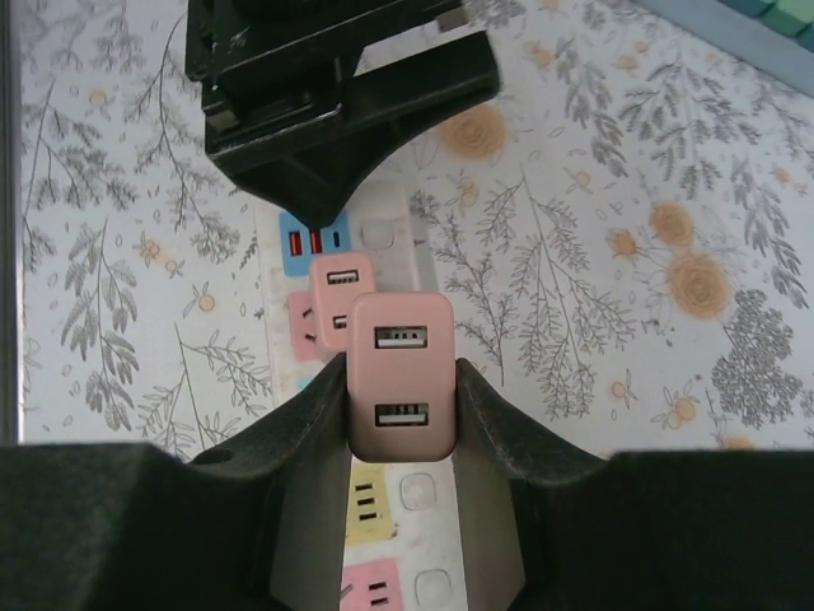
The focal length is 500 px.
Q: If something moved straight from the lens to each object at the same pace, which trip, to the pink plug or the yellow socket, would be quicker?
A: the pink plug
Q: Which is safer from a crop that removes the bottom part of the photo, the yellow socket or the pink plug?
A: the pink plug
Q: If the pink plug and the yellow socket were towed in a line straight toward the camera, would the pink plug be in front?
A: yes
